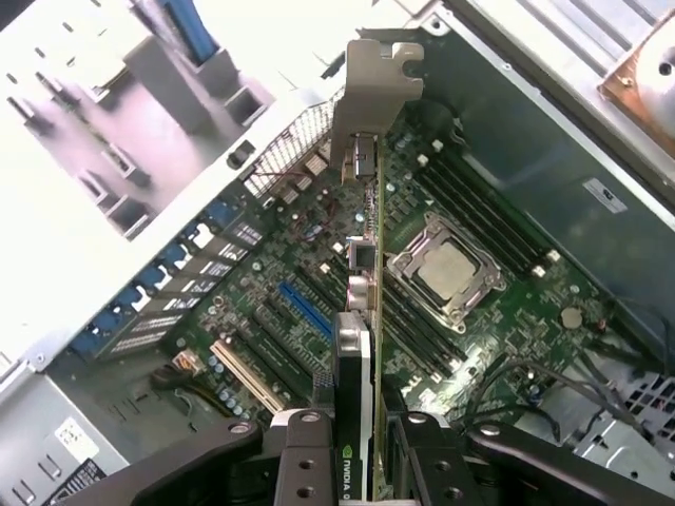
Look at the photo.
Prompt: The motherboard near 316,274 is how far from the processor socket near 449,270? Report lengths in millimeters. Digits only.
Response: 123

Prompt: What's the camera depth reading for the processor socket near 449,270? Report lengths in millimeters. Digits only.
Response: 384

Prompt: How far does the camera sit from the point at 109,132? Report lengths in millimeters. Digits only.
Response: 424

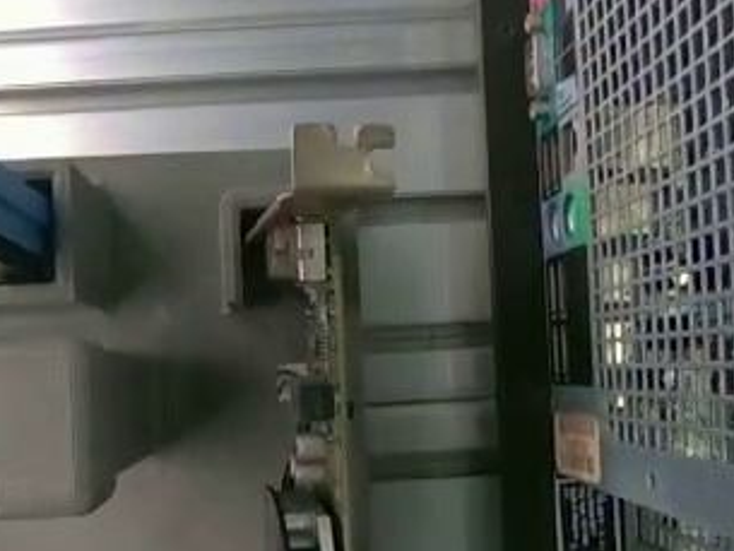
Prompt: The point at 261,371 is how far from the point at 513,239? Report lengths in millimeters. Digits only.
Response: 85

Prompt: What's the camera depth reading for the point at 261,371? Report lengths in millimeters. Digits only.
Response: 288

Prompt: How far does the camera sit from the point at 691,210? Report lengths in millimeters. Digits only.
Response: 187

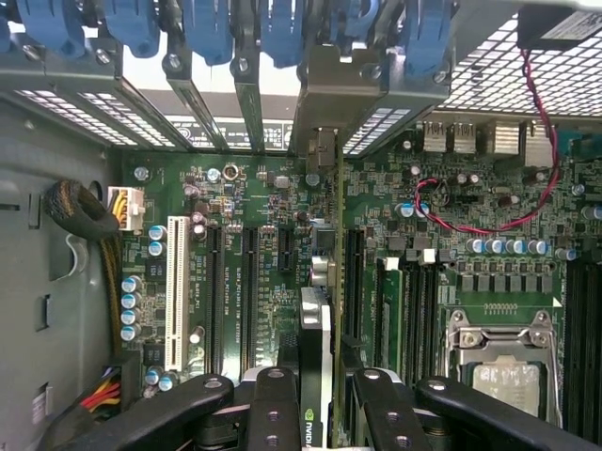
Prompt: The point at 445,349 is how far from the motherboard near 234,187? Report lengths in millimeters. Digits only.
Response: 162

Prompt: What's the camera depth reading for the point at 440,297? Report lengths in millimeters. Digits only.
Response: 228

Prompt: How far does the camera sit from the motherboard near 234,187? Report lengths in millimeters. Digits only.
Response: 220

